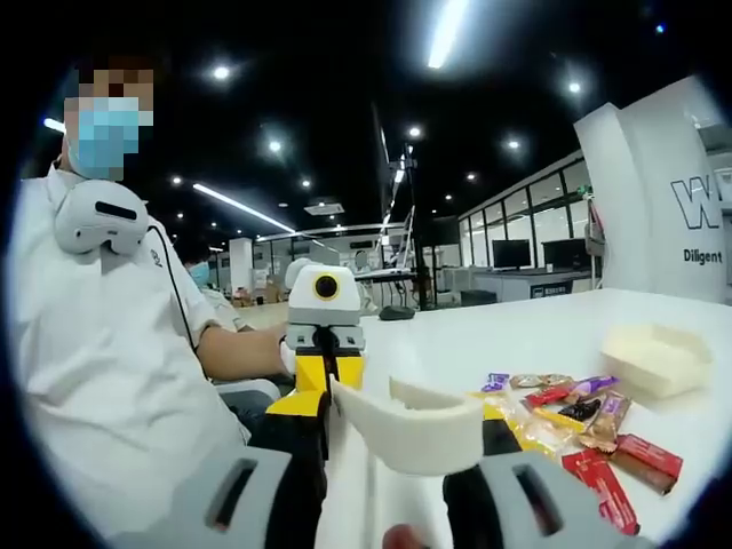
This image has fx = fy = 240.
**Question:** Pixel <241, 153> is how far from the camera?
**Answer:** 264.8 cm from the camera.

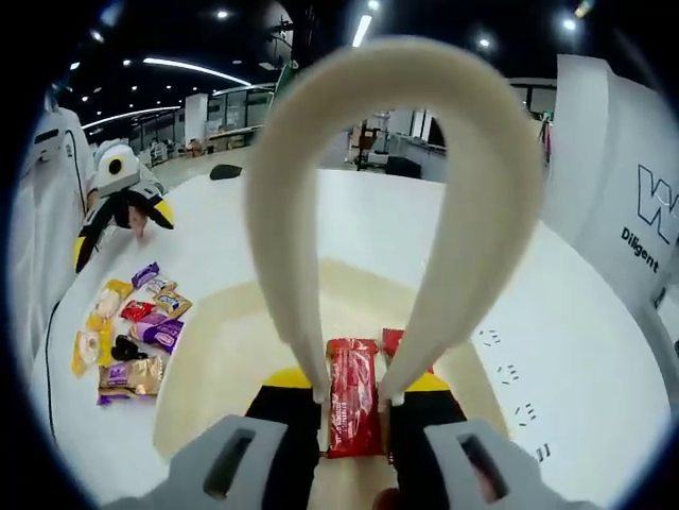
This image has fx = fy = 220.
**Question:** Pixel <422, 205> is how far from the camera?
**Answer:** 44.1 cm from the camera.

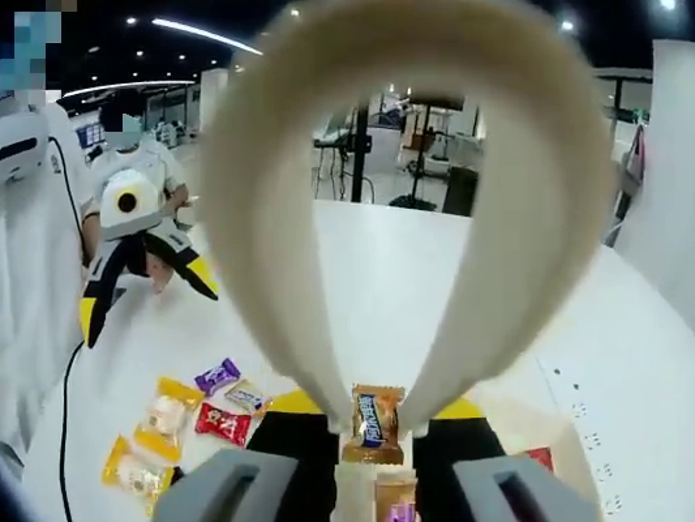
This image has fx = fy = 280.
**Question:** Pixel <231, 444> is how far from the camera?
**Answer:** 16.8 cm from the camera.

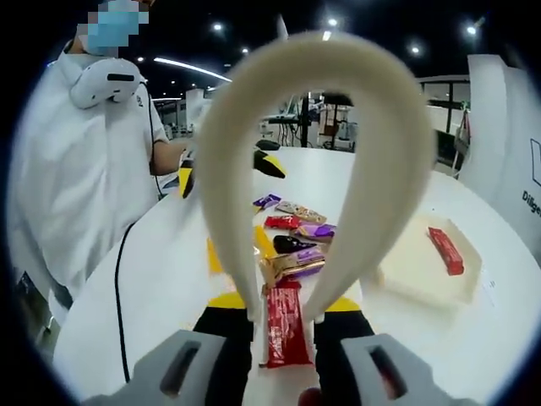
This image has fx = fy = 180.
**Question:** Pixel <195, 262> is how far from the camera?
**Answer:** 17.3 cm from the camera.

